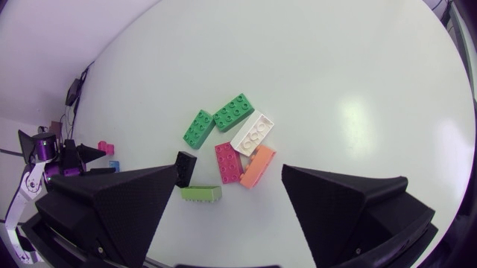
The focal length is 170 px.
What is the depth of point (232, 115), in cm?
26.4
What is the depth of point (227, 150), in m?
0.26
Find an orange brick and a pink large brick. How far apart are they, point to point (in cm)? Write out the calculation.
Orange brick: at (256, 168), depth ≈ 22.5 cm
Pink large brick: at (231, 168), depth ≈ 24.9 cm
Offset across the image ≈ 3.4 cm
Depth offset = 24.9 - 22.5 = 2.4 cm
Total distance = √(offset across the image² + depth offset²) = √(3.4² + 2.4²) = 4.2 cm
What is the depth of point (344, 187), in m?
0.05
